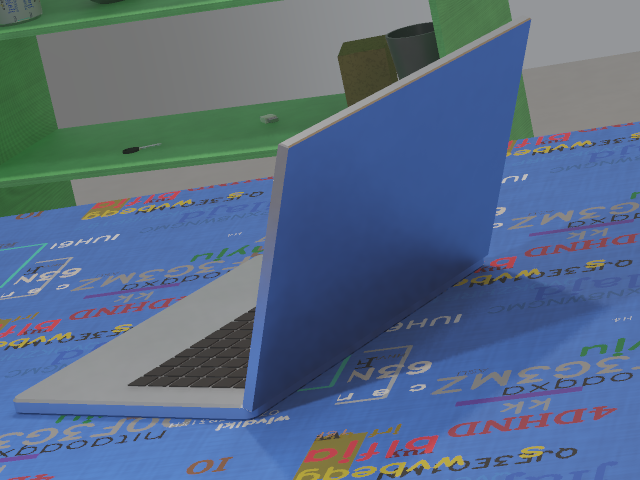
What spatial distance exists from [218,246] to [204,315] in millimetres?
247

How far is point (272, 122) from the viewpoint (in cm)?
336.7

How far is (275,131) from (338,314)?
5.167 ft

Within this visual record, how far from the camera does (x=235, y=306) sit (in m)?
1.936

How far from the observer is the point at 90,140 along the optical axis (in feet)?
11.518

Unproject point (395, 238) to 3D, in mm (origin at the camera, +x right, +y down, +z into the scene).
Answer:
(54, -1, 1792)

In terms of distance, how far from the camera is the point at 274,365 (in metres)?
1.700

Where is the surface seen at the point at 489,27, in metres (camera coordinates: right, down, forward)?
(0.220, -0.276, 3.258)

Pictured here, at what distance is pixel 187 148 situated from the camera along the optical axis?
10.921 ft

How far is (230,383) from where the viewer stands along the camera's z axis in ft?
5.736

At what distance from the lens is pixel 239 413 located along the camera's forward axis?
1703 millimetres

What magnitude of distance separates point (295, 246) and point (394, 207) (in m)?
0.132

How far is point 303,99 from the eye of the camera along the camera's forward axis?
11.421 feet

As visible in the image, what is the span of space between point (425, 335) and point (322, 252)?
142 mm

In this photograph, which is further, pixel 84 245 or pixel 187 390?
pixel 84 245

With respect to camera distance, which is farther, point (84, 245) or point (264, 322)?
point (84, 245)

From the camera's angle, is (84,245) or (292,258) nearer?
(292,258)

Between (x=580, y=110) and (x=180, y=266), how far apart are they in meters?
3.703

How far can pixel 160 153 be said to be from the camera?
10.936ft

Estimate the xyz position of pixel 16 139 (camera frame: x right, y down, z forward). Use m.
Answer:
(-0.426, -0.141, 3.524)

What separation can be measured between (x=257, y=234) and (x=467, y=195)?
1.158 feet
